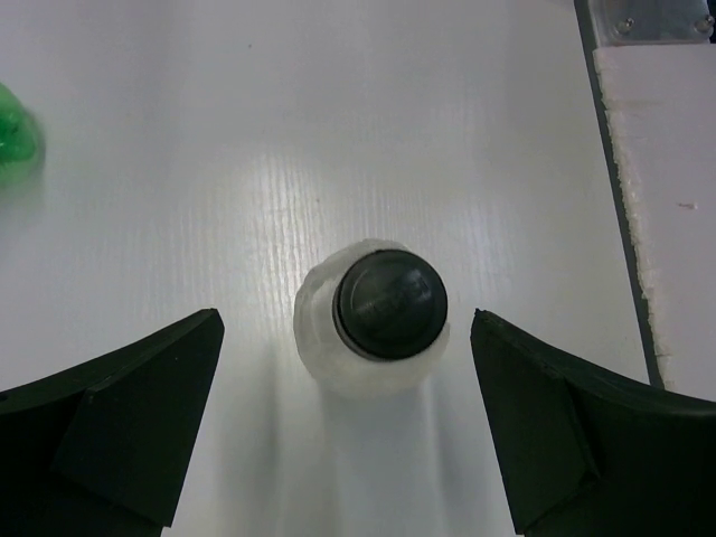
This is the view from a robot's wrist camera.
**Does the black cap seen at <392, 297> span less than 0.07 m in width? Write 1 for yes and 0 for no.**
1

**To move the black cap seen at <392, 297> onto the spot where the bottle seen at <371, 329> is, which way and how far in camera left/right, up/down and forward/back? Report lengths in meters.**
left by 0.005 m, down by 0.008 m, back by 0.000 m

